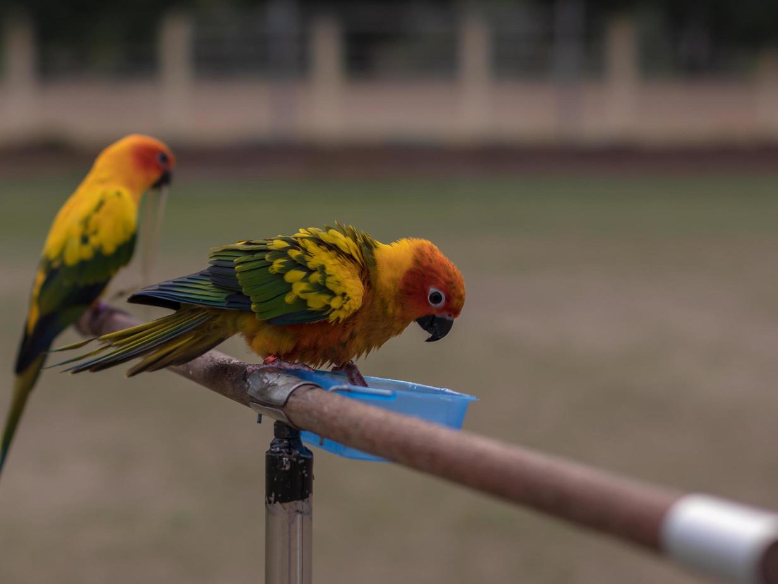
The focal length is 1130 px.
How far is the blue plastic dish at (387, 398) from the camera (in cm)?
116.9
